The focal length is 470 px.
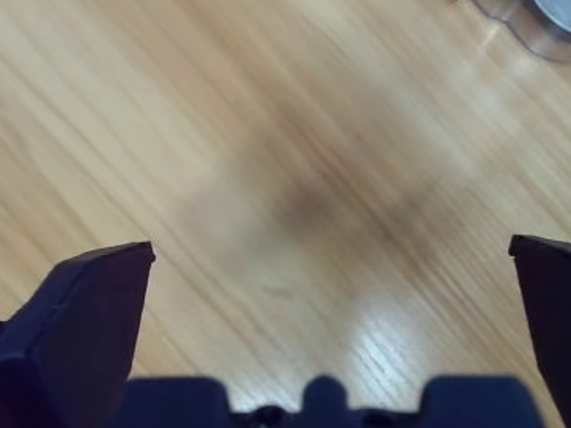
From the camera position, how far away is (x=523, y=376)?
205 mm

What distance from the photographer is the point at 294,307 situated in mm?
216

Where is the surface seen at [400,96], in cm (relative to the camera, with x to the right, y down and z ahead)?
(5.4, -5.4, 22.2)

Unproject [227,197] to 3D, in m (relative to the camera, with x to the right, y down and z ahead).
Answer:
(-0.027, -0.007, 0.223)

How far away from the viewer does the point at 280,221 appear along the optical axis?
220 millimetres

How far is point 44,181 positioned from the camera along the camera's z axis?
0.230 meters

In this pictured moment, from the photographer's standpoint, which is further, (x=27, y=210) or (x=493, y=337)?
(x=27, y=210)

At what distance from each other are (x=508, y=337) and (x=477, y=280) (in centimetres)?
3.1

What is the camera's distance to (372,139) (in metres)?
0.221

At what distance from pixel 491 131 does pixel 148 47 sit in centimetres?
16.4

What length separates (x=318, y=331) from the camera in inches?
8.43

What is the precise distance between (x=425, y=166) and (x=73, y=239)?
0.168 m

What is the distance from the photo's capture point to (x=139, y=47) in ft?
0.764

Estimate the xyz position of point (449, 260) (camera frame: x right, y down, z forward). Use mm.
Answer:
(76, 21, 212)

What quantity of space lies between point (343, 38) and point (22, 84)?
0.495 feet

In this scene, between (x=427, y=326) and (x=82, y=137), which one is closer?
(x=427, y=326)

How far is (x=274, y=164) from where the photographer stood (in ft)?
0.731

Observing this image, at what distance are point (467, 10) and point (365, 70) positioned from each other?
0.055 metres

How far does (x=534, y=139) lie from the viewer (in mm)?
215

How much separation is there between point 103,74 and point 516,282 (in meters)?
0.216
